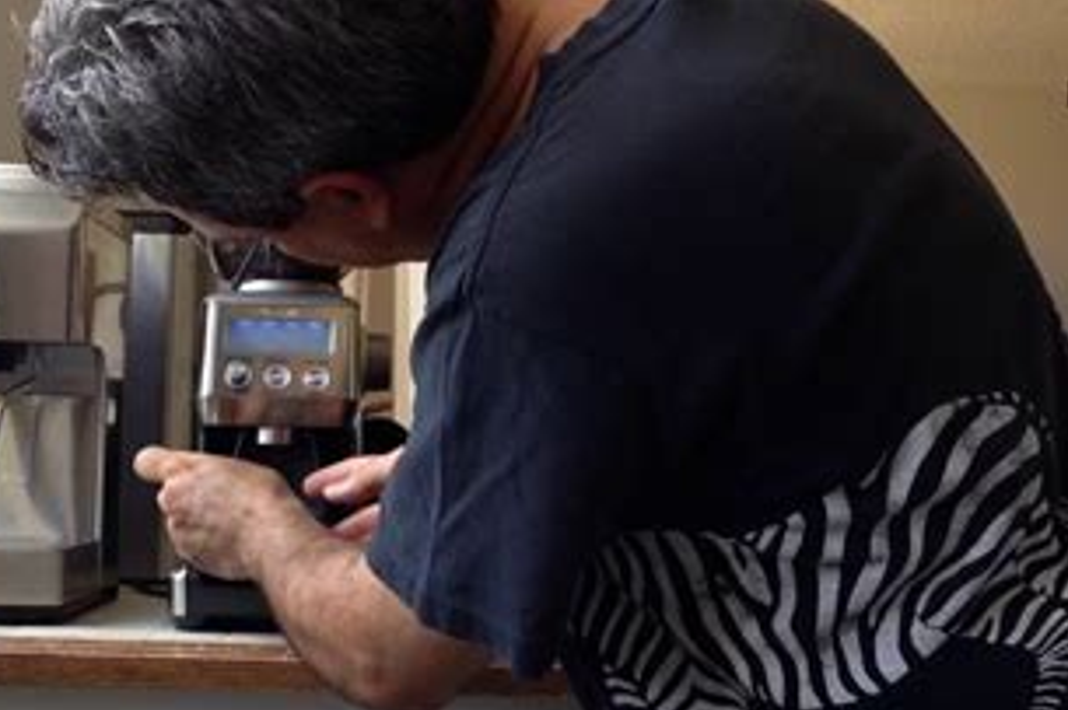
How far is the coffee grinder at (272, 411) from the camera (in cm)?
120.0
